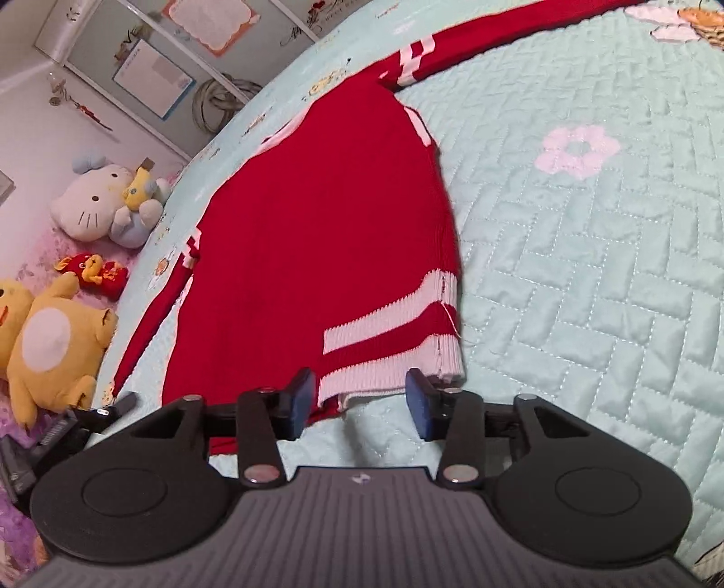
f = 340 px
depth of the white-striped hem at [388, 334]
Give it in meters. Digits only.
0.190
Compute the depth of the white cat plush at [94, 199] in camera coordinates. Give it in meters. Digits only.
1.128
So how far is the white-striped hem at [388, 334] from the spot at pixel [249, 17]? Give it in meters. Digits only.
2.494
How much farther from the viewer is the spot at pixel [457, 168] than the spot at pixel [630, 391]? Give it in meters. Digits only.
0.128
